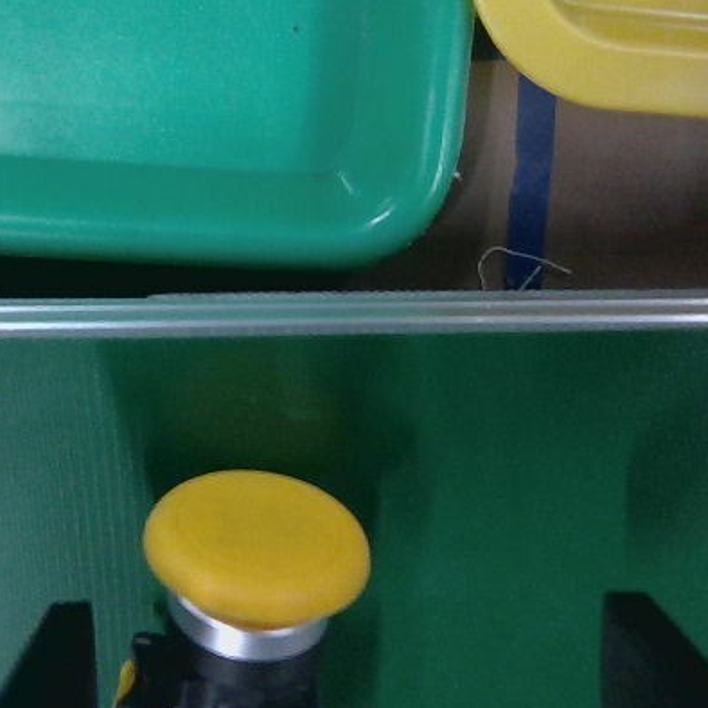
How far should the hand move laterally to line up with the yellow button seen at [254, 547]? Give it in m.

Looks like 0.016 meters to the left.

